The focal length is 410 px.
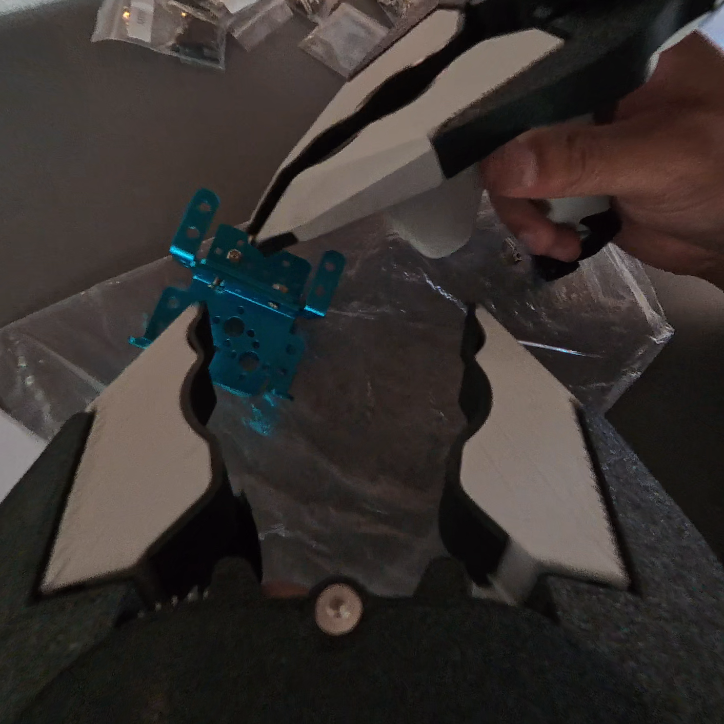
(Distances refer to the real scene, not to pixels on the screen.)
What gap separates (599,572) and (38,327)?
179 mm

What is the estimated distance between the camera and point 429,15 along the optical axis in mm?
141

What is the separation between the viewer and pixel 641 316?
0.830 ft

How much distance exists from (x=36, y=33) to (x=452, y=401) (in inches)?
10.10

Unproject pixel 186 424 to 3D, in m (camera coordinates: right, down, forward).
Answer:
(-0.036, 0.013, 0.083)

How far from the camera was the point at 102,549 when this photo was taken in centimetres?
6.2

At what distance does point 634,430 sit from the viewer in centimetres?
22.5

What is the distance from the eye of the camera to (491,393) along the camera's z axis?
95 mm

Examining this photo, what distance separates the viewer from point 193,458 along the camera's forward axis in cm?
7.6

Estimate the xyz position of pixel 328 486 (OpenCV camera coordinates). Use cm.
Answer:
(-1.3, 4.9, 16.5)

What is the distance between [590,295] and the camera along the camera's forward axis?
9.64 inches

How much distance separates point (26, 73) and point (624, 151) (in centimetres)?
24.3

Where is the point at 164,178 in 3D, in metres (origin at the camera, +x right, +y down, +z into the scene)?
(-0.089, -0.083, 0.178)

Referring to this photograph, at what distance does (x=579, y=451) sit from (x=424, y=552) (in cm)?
10.8

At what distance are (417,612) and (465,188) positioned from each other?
0.129 meters

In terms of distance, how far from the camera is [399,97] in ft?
0.449

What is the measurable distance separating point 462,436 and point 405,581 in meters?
0.060

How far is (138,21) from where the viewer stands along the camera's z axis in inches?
7.50
